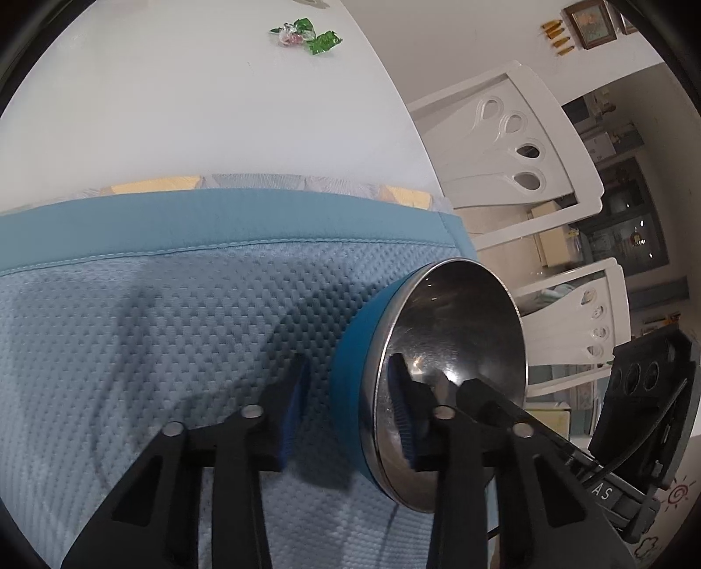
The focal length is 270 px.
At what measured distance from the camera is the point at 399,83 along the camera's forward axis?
63.6 cm

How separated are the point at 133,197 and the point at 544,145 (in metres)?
0.568

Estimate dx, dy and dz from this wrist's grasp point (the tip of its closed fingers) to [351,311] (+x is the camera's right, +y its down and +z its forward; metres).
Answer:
(0.002, -0.024, 0.018)

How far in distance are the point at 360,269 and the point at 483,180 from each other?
16.34 inches

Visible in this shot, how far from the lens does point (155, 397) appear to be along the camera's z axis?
0.293 ft

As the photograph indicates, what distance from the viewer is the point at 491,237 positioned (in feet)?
1.393

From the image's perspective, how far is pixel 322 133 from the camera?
0.179 metres

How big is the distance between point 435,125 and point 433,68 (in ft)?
1.127

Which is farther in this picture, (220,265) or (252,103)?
(252,103)

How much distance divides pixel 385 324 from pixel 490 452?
54 millimetres

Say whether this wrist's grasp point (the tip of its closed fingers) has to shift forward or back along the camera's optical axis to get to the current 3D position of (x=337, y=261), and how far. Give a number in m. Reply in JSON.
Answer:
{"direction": "forward", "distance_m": 0.020}

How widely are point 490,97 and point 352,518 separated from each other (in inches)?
26.32

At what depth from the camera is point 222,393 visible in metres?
0.106

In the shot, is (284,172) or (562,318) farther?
(562,318)

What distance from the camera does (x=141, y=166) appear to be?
0.106m

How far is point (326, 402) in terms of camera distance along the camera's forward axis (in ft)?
0.428

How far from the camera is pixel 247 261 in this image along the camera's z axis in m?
0.124

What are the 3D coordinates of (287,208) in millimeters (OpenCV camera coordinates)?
(-34, -46, 141)

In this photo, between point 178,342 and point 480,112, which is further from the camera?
point 480,112

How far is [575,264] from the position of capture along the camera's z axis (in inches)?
87.84

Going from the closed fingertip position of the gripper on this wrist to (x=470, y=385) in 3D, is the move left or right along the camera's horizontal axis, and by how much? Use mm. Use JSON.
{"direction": "right", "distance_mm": 61}

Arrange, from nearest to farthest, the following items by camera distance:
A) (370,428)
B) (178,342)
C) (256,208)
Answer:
(370,428), (178,342), (256,208)

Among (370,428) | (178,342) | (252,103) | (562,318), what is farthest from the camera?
(562,318)

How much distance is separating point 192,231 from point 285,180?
68 mm

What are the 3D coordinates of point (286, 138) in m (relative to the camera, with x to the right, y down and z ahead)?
(-0.043, -0.106, 0.161)

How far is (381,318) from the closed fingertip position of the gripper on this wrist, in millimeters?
49

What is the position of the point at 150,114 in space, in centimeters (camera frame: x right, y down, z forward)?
(-12.9, -11.5, 11.0)
